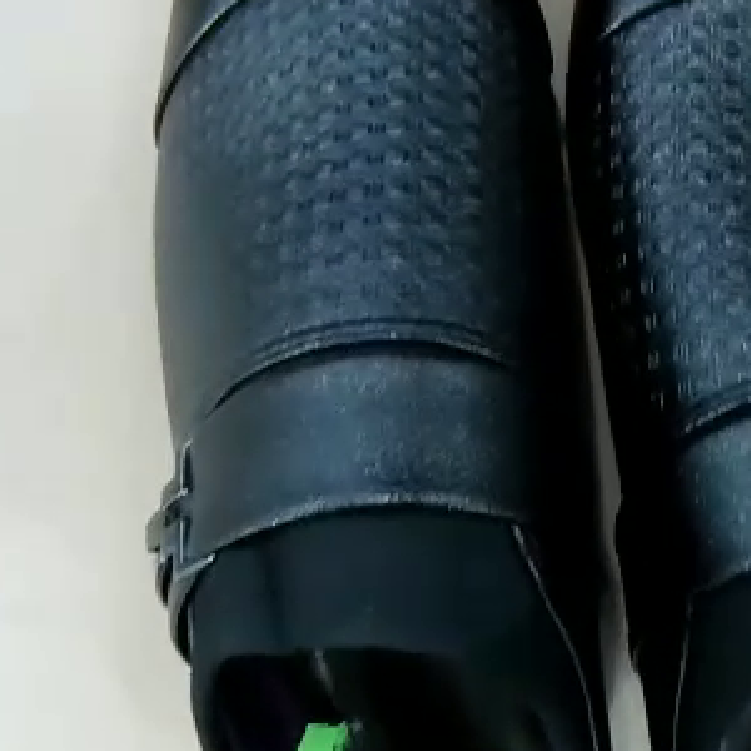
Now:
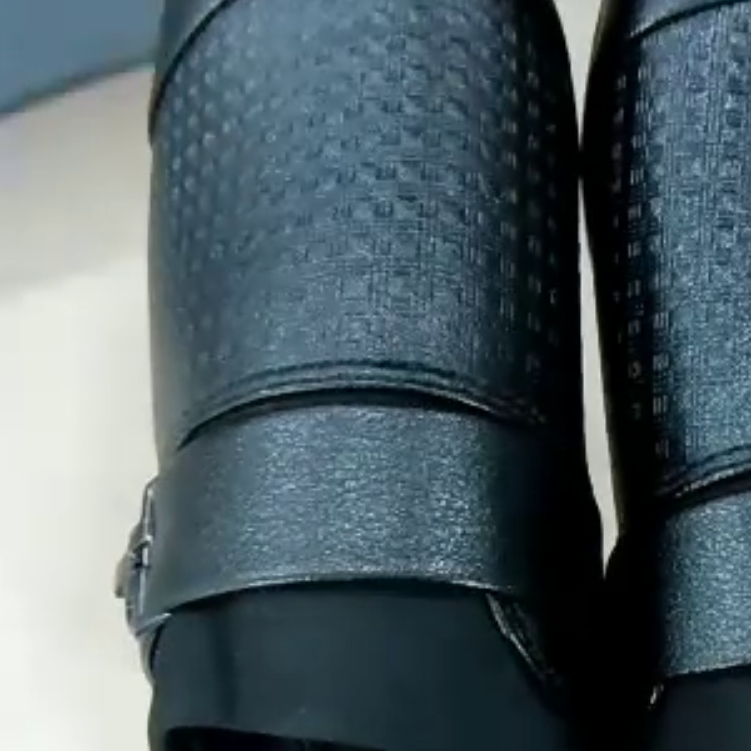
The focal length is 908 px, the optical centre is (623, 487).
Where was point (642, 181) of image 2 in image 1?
moved
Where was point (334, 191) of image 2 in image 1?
moved
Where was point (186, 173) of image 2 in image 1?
moved
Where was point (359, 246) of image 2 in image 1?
moved
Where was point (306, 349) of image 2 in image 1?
moved
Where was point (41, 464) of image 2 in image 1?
out of view
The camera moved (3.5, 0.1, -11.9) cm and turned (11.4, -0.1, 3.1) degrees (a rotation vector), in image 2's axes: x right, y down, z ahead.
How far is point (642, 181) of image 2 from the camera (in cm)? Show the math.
Same point in image 1: it moved, so can't triangulate
Depth by eye ~ 12.1 cm
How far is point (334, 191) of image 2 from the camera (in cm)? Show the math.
Same point in image 1: it moved, so can't triangulate
Depth by eye ~ 11.0 cm
